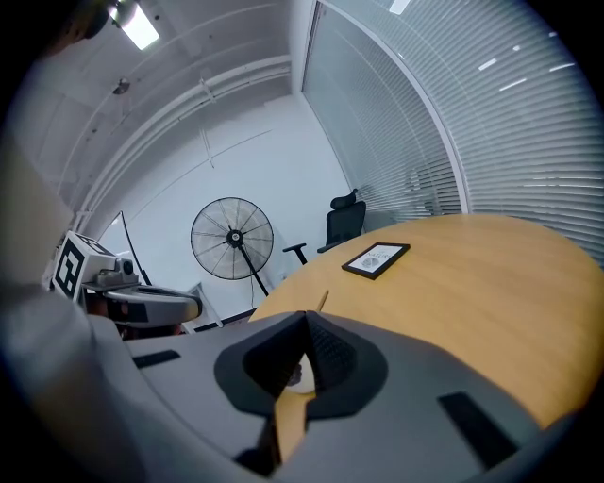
Operator: I need the actual distance from the point at [184, 165] to the point at [228, 315], not the on-screen one. No need to be exact.
Robot: about 2.1 m
Operator: distance camera the point at [315, 226]
No need to be exact.
Robot: about 1.6 m
Operator: What's the distance from my viewpoint to the point at [228, 315]? No need to be exact.
Robot: about 1.7 m
Operator: How far does the point at [232, 191] lie from the point of view of this shot? No need to be exact.
Robot: about 1.5 m
Operator: What depth does the camera see the point at [184, 165] at? No need to be exact.
Robot: about 1.4 m
Operator: closer one? the point at [287, 180] / the point at [396, 208]
Robot: the point at [396, 208]
Operator: what is distance of the point at [216, 260] to the camera
No need to be exact.
Robot: about 1.2 m
